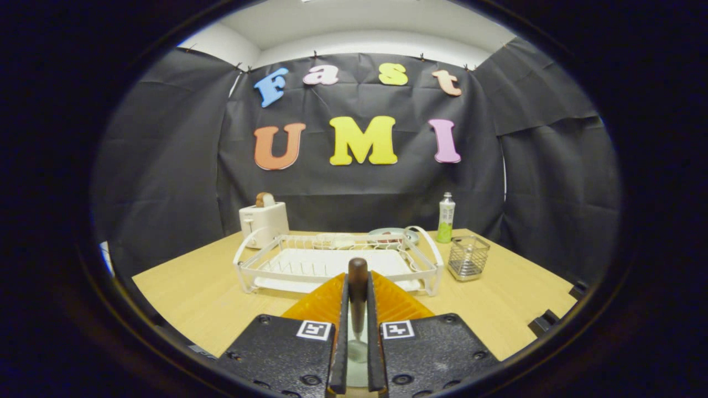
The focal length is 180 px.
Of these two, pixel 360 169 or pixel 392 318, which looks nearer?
pixel 392 318

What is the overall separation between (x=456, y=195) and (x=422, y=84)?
33.13 inches

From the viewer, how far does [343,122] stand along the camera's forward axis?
87.3 centimetres

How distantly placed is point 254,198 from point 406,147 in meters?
0.902

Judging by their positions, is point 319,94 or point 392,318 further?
point 319,94

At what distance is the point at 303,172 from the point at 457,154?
0.863m

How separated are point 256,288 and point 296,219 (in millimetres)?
634

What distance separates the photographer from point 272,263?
1.368ft

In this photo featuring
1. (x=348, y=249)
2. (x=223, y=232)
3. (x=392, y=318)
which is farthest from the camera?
(x=223, y=232)

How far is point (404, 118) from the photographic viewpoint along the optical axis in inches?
34.27

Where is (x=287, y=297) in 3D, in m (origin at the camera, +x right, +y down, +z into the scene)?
(-0.144, 0.218, 0.291)

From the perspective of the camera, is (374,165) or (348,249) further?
(374,165)

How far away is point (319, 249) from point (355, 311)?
471 millimetres

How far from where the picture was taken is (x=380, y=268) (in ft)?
1.420

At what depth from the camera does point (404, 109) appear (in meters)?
0.865

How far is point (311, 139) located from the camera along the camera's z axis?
878 millimetres

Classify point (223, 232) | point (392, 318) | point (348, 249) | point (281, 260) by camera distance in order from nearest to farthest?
point (392, 318), point (281, 260), point (348, 249), point (223, 232)

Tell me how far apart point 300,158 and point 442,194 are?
79.3 centimetres

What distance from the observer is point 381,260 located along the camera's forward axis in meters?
0.480

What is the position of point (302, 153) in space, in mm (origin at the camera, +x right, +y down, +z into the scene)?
(-302, -304, 883)

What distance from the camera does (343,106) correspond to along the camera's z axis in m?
0.861

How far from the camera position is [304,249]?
549 mm

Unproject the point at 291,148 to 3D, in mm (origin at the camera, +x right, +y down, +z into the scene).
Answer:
(-365, -344, 878)
